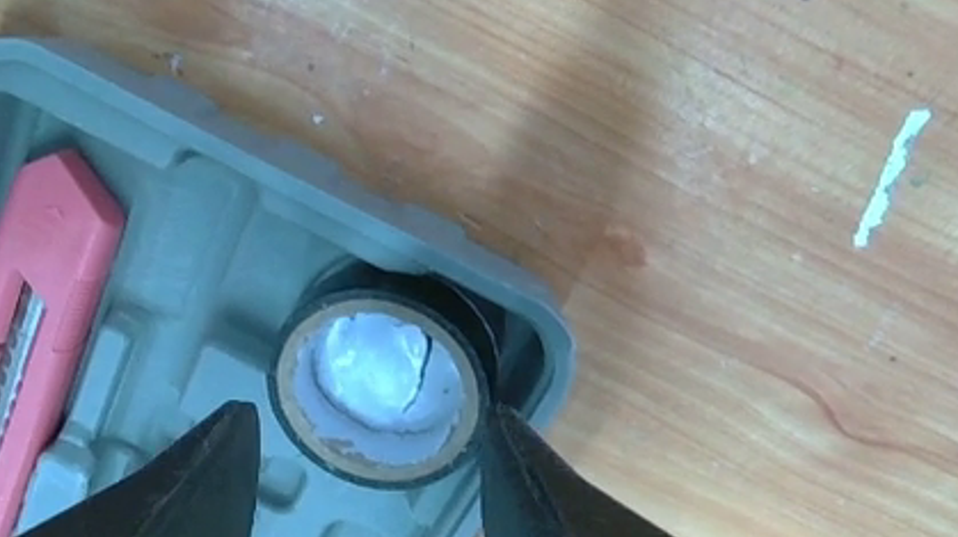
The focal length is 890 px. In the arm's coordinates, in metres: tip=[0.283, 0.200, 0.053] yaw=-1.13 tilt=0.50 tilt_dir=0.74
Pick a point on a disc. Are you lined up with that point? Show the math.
Disc: at (378, 382)
Where the gripper would land: (387, 377)
Error right in the image ≈ -0.002 m
Error up in the image ≈ -0.001 m
Image right, in the arm's axes = (cos(yaw), sin(yaw)) = (cos(-1.13), sin(-1.13)) = (0.427, -0.904)
Image up, in the arm's axes = (-sin(yaw), cos(yaw)) = (0.904, 0.427)
Move = error right × image right + error up × image up = -0.002 × (0.427, -0.904) + (-0.001) × (0.904, 0.427) = (-0.002, 0.001) m
Target = tip + move = (0.283, 0.200) + (-0.002, 0.001) = (0.281, 0.201) m
Distance to move = √((-0.002)² + 0.001²) = 0.002 m
Lined up (within 0.02 m)? 0.002 < 0.02, so yes
